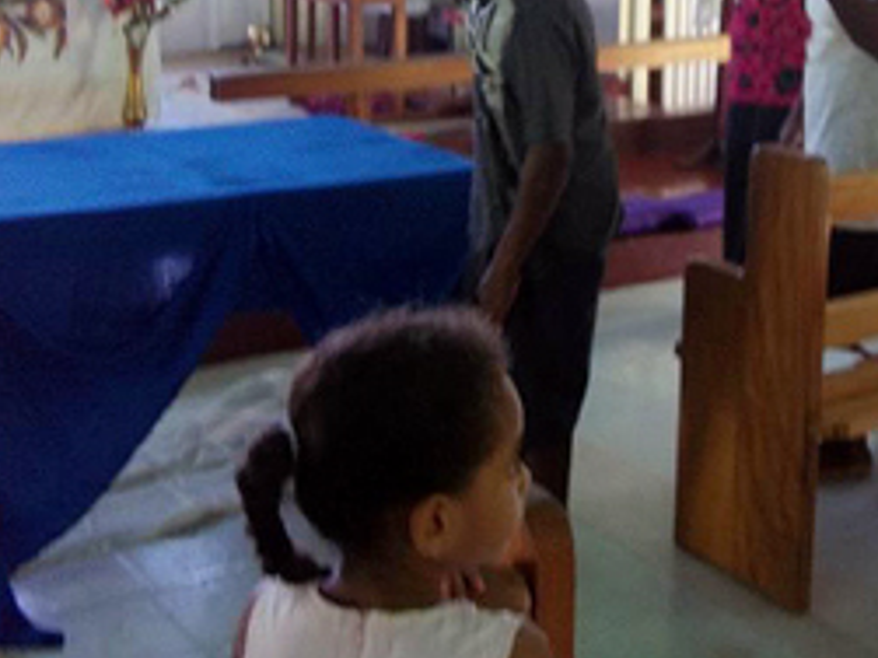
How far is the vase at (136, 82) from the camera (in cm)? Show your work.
Edge pixels: (135, 36), (134, 129)
True size ≈ 31.7 cm
Apparent size = √((135 − 134)² + (129 − 36)²) = 93 px
Focal length ≈ 1670 px
Distance from the camera = focal length × true size / apparent size = 1670 × 31.7 / 93 = 569.2 cm
